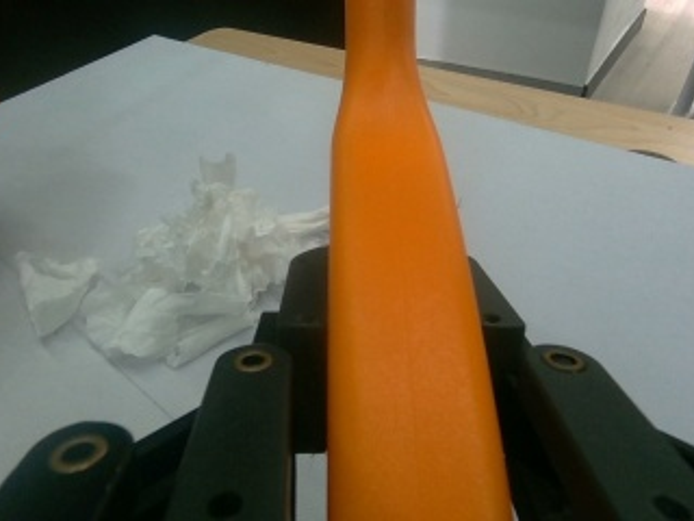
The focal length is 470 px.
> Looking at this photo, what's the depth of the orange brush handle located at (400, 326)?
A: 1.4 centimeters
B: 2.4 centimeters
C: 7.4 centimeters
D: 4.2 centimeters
C
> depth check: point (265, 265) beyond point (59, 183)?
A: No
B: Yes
A
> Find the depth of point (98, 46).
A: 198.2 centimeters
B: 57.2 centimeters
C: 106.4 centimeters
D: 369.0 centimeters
B
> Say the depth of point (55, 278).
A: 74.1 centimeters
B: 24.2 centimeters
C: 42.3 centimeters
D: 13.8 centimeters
B
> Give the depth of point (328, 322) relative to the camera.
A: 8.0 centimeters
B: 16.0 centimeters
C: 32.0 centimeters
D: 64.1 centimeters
A
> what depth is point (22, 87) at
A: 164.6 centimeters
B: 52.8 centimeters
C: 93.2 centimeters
B
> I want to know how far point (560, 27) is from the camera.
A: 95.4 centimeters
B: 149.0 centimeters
B
